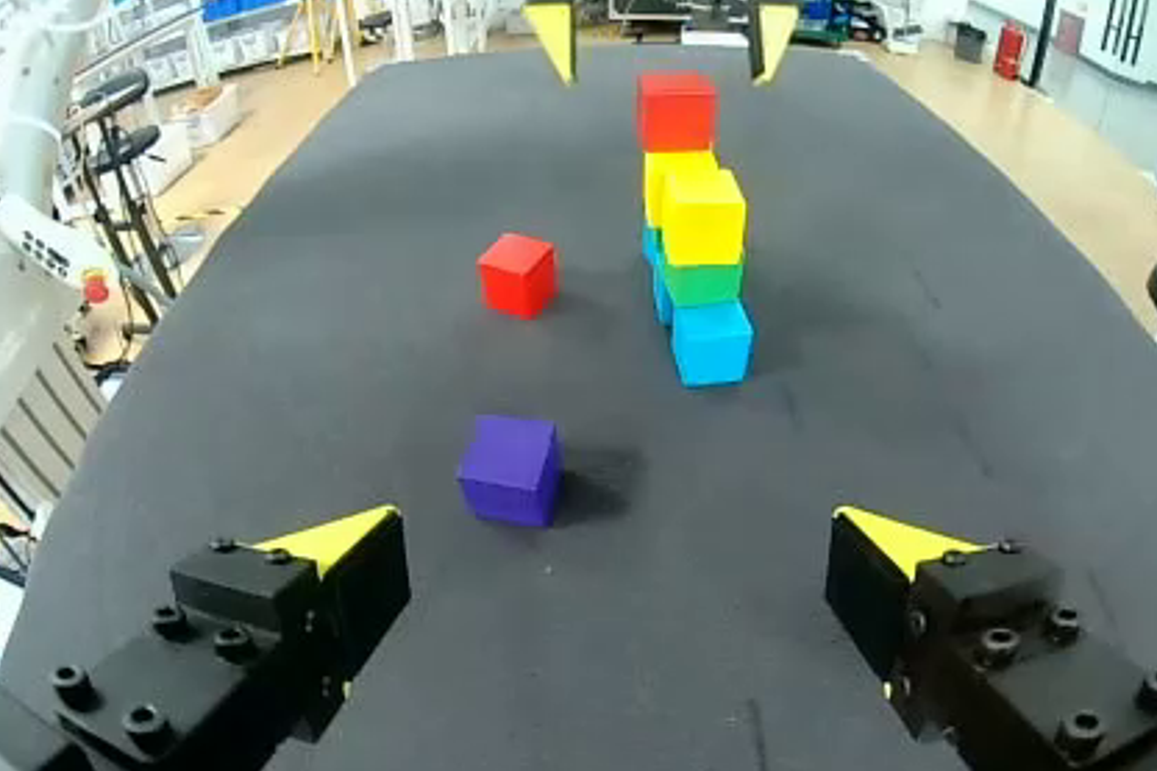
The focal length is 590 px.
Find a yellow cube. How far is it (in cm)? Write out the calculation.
Position in the image: (705, 204)
Opposite edges: (705, 173), (705, 265)
Span in pixels = 265 − 173 = 92 px
Physical span ≈ 3.8 cm
Distance = focal length × physical span ÷ span in pixels = 590 × 3.8 ÷ 92 = 24.4 cm
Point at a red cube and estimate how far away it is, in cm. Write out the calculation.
Position in the image: (518, 268)
Opposite edges: (517, 235), (517, 315)
Span in pixels = 315 − 235 = 80 px
Physical span ≈ 4.3 cm
Distance = focal length × physical span ÷ span in pixels = 590 × 4.3 ÷ 80 = 31.7 cm
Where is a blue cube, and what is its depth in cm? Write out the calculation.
Position in the image: (716, 332)
Opposite edges: (673, 348), (751, 340)
Span in pixels = √((751 − 673)² + (348 − 340)²) = 78 px
Physical span ≈ 3.5 cm
Distance = focal length × physical span ÷ span in pixels = 590 × 3.5 ÷ 78 = 26.5 cm
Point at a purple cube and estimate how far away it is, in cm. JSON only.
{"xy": [513, 457], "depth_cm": 20.2}
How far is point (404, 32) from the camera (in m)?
2.613
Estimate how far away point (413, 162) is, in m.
0.455
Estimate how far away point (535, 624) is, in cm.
18.2
